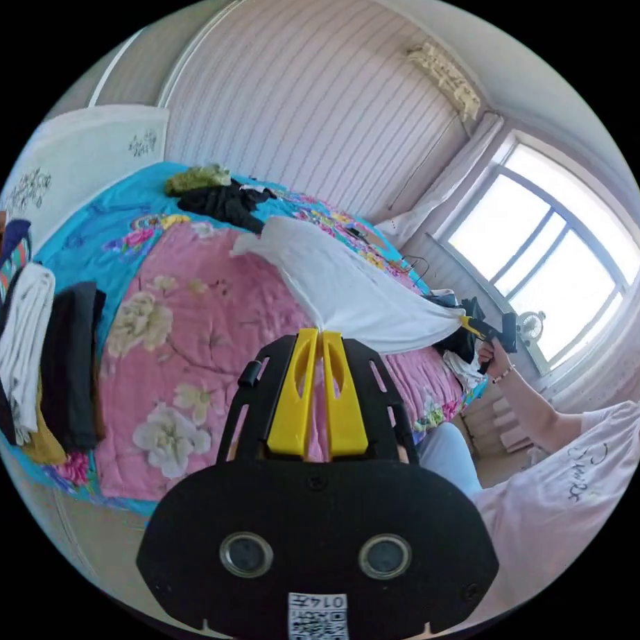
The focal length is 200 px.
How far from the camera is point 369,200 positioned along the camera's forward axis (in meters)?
2.045

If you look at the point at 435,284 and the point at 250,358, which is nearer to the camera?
the point at 250,358

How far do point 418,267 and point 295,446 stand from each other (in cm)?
263.8

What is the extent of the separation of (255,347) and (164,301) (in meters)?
0.274

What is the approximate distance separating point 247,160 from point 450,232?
2.436 meters

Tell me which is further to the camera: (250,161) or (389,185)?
(389,185)

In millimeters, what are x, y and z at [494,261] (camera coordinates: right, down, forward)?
(1960, -691, 1624)

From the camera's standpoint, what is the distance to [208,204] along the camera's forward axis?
77.3 cm

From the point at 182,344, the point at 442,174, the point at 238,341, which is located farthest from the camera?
the point at 442,174

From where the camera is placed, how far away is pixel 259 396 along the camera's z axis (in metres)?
0.075

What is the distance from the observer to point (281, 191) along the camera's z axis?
1528 mm

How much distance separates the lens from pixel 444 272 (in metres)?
1.984

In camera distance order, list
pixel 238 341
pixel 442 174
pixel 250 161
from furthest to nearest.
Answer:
pixel 442 174 → pixel 250 161 → pixel 238 341

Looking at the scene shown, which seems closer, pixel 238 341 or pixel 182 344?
pixel 182 344

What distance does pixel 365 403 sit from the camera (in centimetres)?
7.3

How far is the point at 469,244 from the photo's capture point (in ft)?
6.165

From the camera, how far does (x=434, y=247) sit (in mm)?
2084

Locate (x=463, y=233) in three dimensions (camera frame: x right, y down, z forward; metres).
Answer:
(1.788, -1.106, 1.920)

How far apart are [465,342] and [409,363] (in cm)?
39.2

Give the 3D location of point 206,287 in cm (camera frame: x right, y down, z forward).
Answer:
(-32.0, -9.4, 49.9)

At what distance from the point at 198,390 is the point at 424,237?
269.9 cm

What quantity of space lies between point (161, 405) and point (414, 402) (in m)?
0.698

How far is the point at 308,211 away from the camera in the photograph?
4.650 feet
